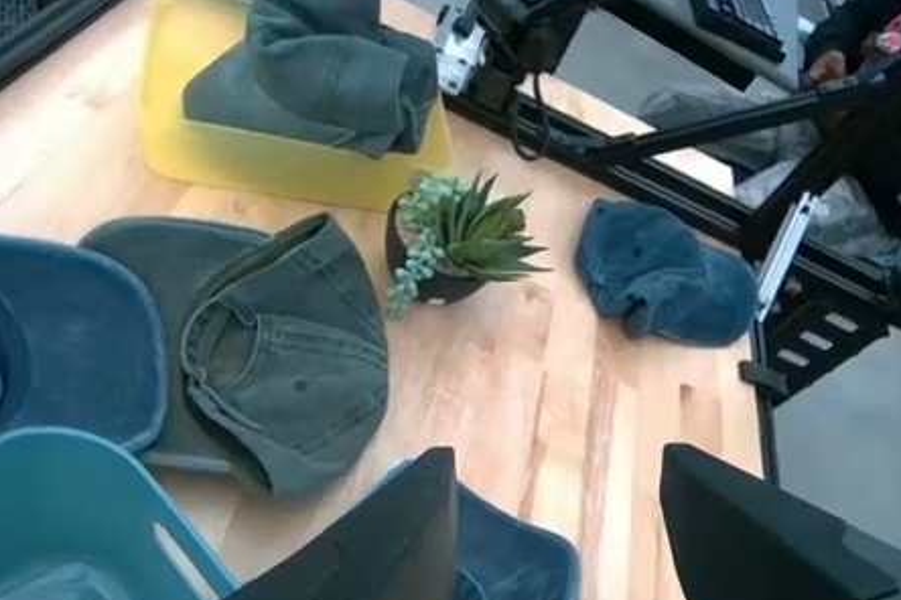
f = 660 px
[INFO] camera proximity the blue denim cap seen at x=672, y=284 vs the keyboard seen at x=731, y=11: The blue denim cap
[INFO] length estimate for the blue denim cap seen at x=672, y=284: 0.20m
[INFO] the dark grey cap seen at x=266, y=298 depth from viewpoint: 0.46m
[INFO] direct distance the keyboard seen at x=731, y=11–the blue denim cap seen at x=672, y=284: 0.65m
